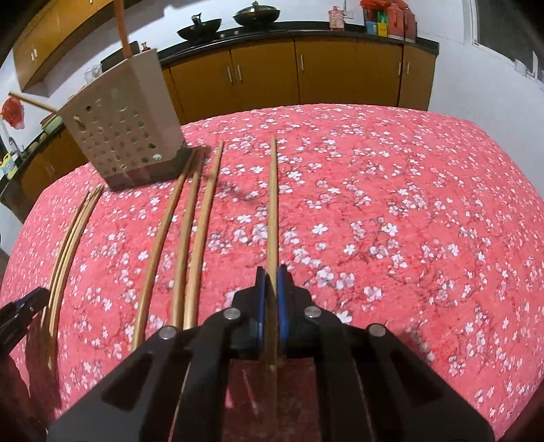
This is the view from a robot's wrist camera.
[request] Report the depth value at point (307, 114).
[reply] About 28.2 centimetres.
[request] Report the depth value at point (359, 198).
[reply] About 16.6 centimetres.
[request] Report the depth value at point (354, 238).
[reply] About 14.2 centimetres.
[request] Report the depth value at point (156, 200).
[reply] About 19.6 centimetres.
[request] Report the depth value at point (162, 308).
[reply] About 12.3 centimetres.
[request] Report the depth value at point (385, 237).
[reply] About 13.8 centimetres.
